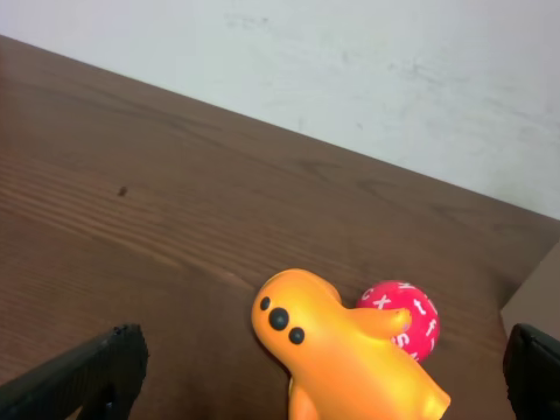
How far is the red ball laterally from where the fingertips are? 5.4cm right
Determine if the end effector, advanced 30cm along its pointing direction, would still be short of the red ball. no
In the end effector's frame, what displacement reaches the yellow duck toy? 2.3cm right, 11.0cm down, 8.1cm forward
